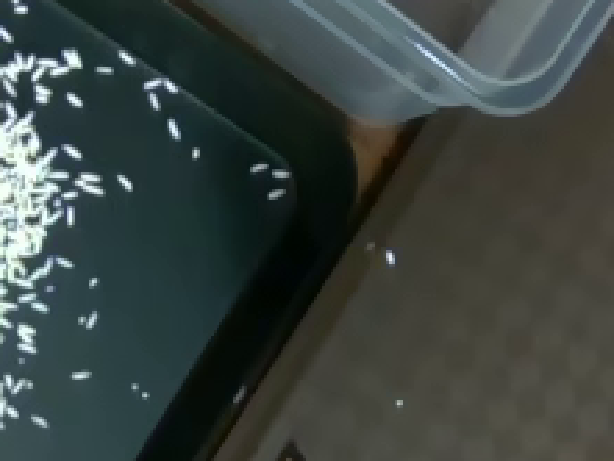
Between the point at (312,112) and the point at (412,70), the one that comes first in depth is the point at (412,70).
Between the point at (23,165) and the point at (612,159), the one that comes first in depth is the point at (23,165).
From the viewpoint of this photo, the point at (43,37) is 0.31 m away.
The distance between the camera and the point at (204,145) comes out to 0.32 m.
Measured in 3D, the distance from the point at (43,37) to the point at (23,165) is 0.04 m.
